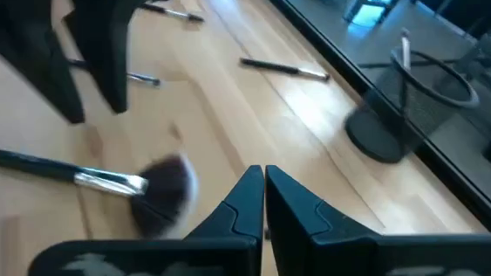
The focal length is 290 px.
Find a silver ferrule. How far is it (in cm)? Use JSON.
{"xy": [116, 182], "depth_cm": 20.3}
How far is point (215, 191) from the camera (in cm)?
22.8
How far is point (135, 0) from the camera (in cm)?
17.5
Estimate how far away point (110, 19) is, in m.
0.17
